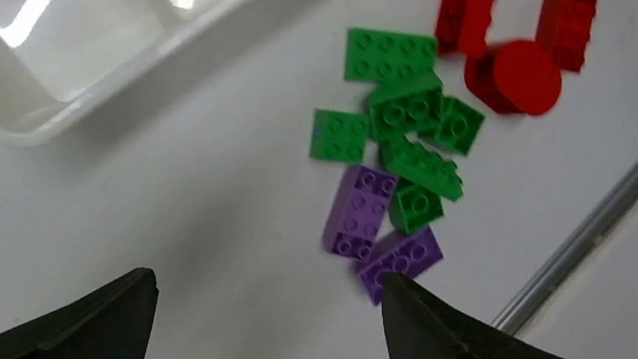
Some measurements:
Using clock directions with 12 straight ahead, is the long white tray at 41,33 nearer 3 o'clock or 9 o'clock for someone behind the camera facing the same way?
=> 9 o'clock
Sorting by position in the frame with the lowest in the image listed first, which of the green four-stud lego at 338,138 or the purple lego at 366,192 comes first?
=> The purple lego
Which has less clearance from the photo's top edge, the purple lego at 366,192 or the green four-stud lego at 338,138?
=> The green four-stud lego
